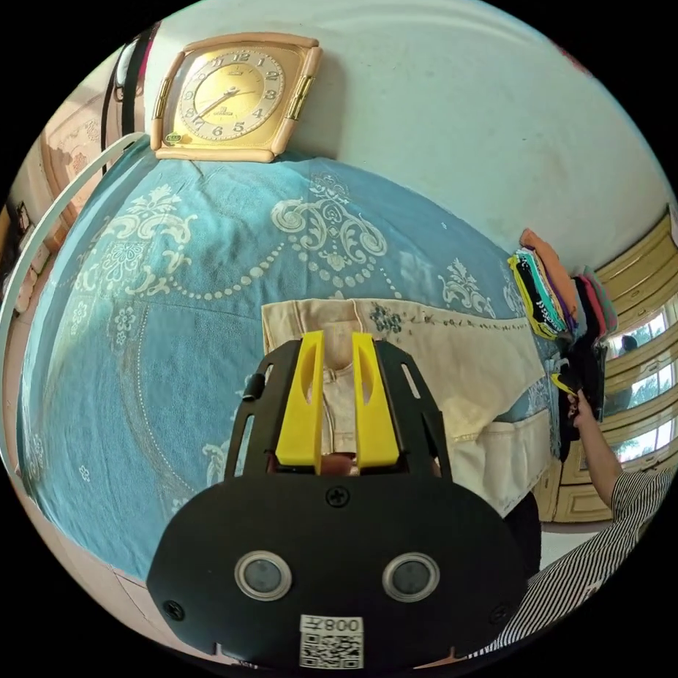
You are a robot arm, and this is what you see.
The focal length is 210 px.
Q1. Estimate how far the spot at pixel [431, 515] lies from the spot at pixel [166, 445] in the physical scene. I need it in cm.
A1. Approx. 34.1 centimetres.

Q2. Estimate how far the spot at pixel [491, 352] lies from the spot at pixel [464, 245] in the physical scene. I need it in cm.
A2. Approx. 45.1 centimetres.

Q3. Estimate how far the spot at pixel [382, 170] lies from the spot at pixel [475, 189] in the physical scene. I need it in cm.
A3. Approx. 42.1 centimetres.

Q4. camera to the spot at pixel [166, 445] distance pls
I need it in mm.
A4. Approx. 211 millimetres.

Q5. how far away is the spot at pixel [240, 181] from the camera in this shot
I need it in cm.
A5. Approx. 40.7 centimetres.

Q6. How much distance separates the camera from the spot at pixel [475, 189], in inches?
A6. Approx. 25.0 inches.

